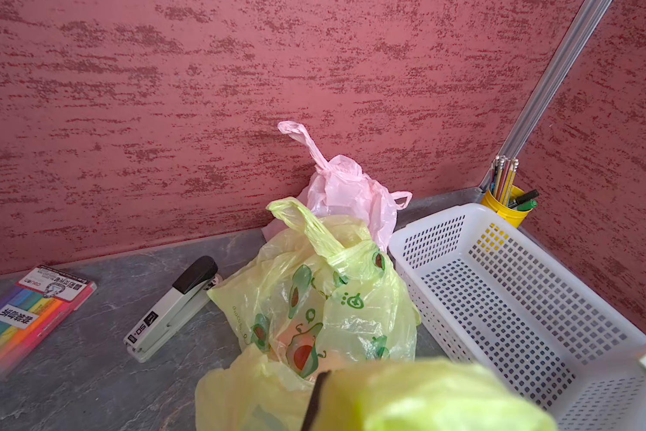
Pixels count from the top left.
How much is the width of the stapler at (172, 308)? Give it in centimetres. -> 5.3 centimetres
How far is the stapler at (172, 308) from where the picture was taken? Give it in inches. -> 15.9 inches
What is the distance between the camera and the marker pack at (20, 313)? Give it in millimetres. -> 392 millimetres
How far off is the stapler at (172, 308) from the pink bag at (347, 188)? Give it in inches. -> 11.7 inches
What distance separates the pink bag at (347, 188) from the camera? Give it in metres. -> 0.447 metres
